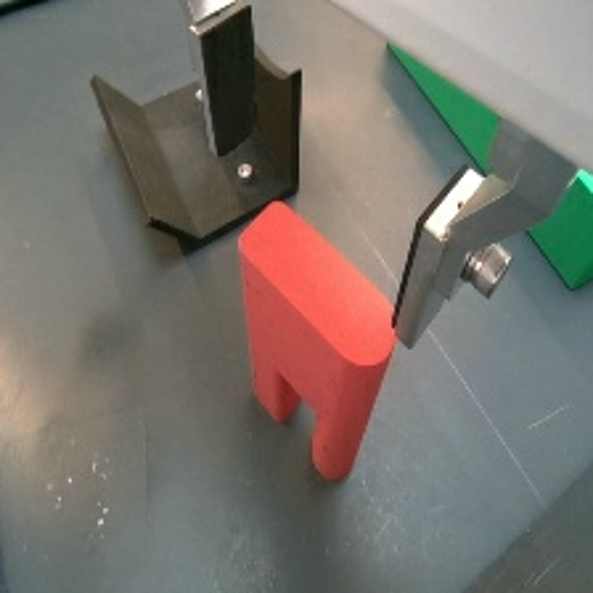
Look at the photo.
What's the camera's distance to the spot at [115, 160]?
A. 140.7 cm B. 51.7 cm C. 31.3 cm D. 85.3 cm
C
From this vantage point, how far off is the spot at [226, 454]?
A. 22.2 cm B. 45.1 cm C. 10.9 cm D. 91.6 cm
A
depth of the spot at [162, 96]
A. 33.4 cm B. 10.0 cm C. 18.2 cm
A
What's the distance from my viewpoint to the spot at [308, 38]?
A. 64.3 cm B. 23.0 cm C. 38.4 cm
C
Distance from camera to the spot at [480, 448]: does it exceed 45 cm?
A. No B. Yes
A
